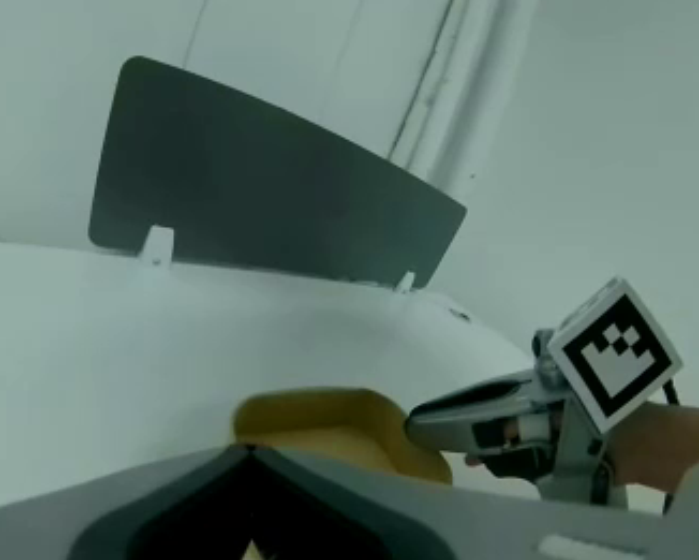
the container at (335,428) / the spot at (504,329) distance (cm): 81.9
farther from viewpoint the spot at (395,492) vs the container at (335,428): container at (335,428)
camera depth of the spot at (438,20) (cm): 67.0
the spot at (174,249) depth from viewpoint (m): 0.400
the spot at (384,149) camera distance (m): 0.743
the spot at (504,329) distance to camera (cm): 95.2
